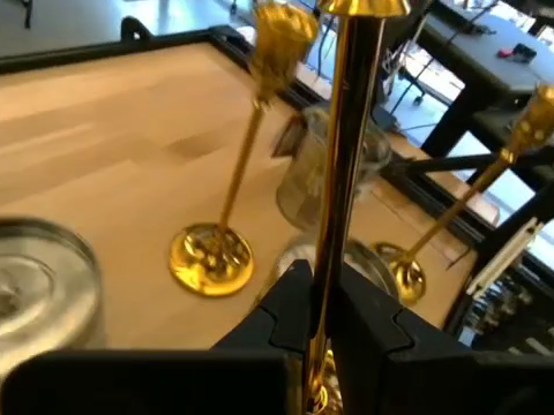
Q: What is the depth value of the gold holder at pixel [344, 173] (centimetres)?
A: About 7.8 cm.
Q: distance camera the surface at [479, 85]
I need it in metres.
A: 0.893 m, roughly.
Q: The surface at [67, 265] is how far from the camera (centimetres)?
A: Roughly 16.8 cm.
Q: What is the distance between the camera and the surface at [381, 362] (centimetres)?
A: The surface at [381, 362] sits about 5.9 cm away.
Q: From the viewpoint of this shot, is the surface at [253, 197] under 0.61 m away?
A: Yes.
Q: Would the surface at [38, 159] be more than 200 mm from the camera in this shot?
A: Yes.
